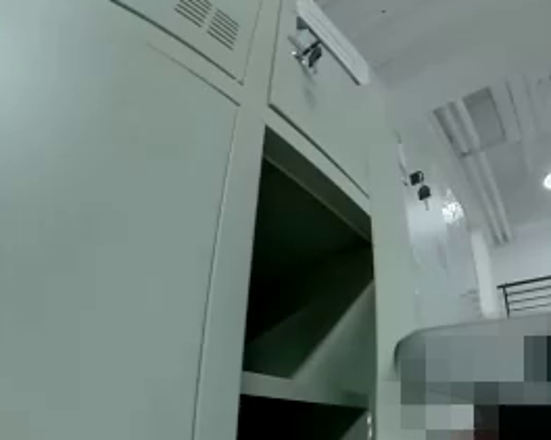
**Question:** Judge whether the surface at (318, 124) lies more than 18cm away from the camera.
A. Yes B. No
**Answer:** A

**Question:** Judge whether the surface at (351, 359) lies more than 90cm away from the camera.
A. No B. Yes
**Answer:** A

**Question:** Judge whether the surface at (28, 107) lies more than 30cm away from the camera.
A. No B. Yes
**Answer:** A

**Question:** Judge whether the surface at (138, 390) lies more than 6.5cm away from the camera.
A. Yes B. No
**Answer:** A

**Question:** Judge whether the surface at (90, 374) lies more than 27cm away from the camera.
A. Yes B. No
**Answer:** B

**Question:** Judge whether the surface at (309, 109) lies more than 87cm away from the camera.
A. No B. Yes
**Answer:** A

